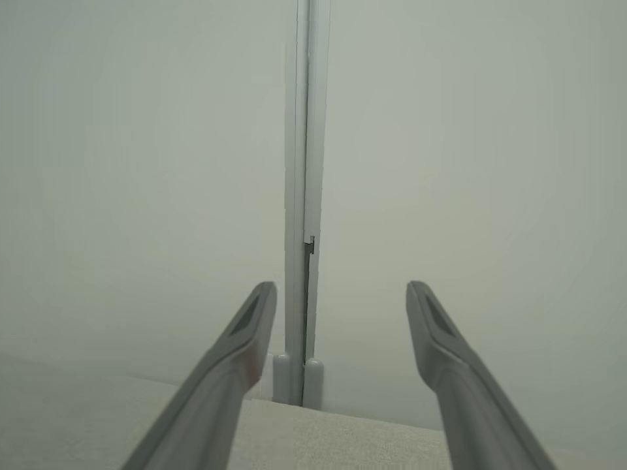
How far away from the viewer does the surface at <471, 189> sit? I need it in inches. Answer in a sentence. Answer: The surface at <471, 189> has a depth from the camera of 20.4 inches.
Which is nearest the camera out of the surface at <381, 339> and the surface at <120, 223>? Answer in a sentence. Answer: In the depth comparison of the surface at <381, 339> and the surface at <120, 223>, the closer one is the surface at <381, 339>.
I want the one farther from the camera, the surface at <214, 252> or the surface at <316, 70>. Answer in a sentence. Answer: When the surface at <214, 252> and the surface at <316, 70> are compared by camera distance, the farther is the surface at <214, 252>.
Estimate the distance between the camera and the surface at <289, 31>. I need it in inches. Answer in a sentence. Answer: The distance between the lens and the surface at <289, 31> is 21.6 inches.
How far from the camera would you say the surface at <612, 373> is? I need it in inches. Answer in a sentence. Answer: The z-distance from the camera to the surface at <612, 373> is 20.0 inches.
